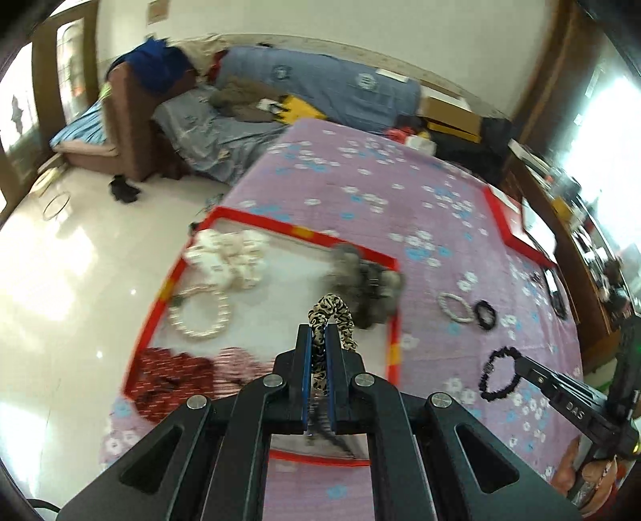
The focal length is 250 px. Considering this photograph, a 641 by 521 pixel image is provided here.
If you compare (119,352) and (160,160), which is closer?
(119,352)

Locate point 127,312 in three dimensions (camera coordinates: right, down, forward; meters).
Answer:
(-0.946, 0.222, 0.932)

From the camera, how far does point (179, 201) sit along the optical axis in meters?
1.38

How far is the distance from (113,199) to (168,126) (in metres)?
0.71

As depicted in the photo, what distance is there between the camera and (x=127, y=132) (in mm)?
1040

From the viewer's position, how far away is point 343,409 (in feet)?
0.23

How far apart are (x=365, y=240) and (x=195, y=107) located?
155.3cm

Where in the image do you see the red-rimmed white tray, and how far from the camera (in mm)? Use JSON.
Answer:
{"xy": [277, 226], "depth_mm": 326}

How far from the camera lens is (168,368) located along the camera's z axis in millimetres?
180

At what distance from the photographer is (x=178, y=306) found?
24.5cm

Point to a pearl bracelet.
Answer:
(200, 316)

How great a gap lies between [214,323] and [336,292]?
13.8cm

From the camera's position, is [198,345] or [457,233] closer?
[198,345]

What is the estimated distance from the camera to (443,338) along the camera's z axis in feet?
1.01

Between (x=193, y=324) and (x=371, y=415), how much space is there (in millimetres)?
233

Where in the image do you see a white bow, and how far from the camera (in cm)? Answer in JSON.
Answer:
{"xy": [228, 257], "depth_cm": 26.6}

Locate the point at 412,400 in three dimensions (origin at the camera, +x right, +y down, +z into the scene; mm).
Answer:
(31, 43, 68)

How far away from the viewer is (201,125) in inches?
46.72

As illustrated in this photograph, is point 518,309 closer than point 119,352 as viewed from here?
Yes

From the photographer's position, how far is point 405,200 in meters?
0.48

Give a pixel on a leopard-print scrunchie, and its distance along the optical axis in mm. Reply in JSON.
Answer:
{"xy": [333, 310], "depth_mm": 142}
